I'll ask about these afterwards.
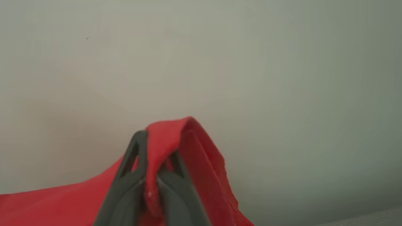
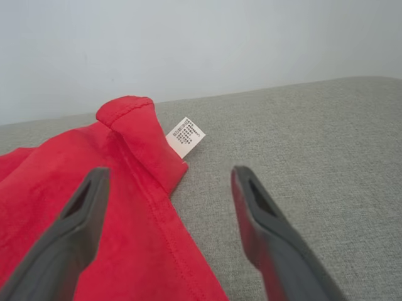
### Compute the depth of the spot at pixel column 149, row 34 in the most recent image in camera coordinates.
Roughly 0.516 m.

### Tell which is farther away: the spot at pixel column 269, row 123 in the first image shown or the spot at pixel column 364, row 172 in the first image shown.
The spot at pixel column 364, row 172 in the first image shown.

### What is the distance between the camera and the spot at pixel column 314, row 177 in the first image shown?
Roughly 0.372 m.

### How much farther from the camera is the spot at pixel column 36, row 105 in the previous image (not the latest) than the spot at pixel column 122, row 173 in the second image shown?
0.047 m.

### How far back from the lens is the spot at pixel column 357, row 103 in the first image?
Roughly 0.325 m.

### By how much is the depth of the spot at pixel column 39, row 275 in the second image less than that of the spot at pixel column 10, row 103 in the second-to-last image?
0.212 m.

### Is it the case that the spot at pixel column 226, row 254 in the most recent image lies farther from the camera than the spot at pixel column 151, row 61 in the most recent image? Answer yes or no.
No.

